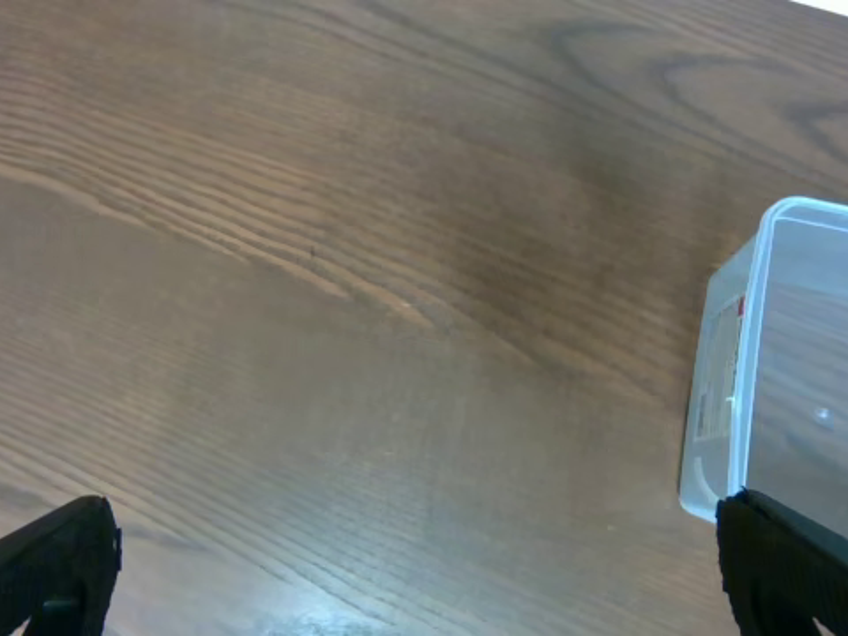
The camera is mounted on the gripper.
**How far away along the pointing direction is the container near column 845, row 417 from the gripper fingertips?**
roughly 9.3in

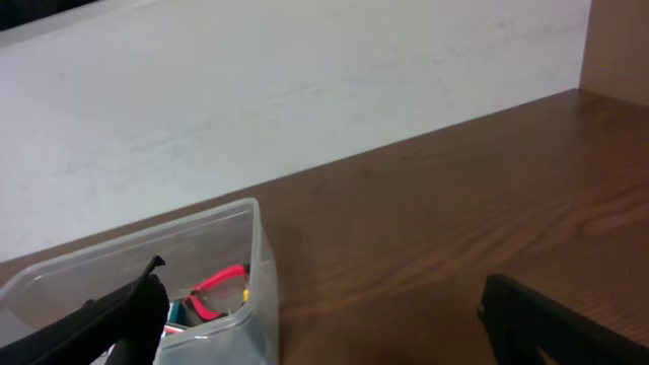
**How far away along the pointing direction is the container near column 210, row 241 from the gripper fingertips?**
roughly 11.1in

